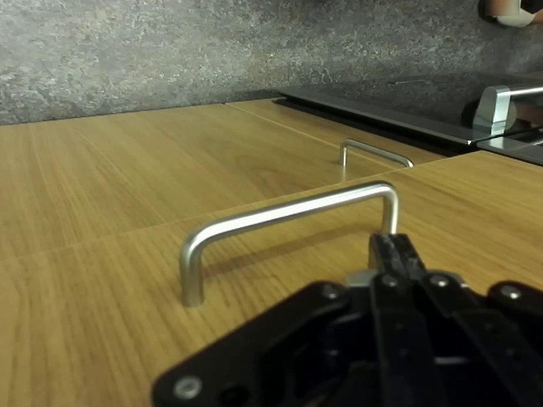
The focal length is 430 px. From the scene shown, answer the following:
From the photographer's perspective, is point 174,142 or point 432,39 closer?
point 174,142

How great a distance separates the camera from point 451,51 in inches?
46.22

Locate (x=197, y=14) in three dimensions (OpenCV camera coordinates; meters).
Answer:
(-0.143, -0.370, 0.863)

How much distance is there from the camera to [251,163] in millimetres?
490

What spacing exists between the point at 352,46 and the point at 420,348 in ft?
3.421

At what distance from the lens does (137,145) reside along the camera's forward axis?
0.573 meters

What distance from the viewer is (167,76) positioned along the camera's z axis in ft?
2.889

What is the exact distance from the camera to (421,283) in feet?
0.404

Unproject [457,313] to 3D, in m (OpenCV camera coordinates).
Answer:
(0.045, 0.027, 0.102)

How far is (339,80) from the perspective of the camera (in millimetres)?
1051

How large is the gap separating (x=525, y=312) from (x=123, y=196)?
36.9cm

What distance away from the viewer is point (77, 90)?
81.9 centimetres

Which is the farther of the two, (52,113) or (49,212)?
(52,113)

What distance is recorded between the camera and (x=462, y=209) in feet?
0.945

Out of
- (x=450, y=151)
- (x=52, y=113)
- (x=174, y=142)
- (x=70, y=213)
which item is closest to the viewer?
(x=70, y=213)

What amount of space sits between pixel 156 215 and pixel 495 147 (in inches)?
13.50

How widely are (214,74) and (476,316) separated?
0.887m

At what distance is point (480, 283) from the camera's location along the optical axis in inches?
7.98

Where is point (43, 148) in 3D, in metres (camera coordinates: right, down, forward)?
(-0.286, -0.070, 0.572)

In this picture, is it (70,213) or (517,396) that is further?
(70,213)

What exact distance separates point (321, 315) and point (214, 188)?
323mm

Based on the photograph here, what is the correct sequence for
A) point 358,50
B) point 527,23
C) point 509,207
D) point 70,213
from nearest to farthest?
point 509,207
point 70,213
point 358,50
point 527,23

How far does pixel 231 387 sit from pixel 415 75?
47.01 inches
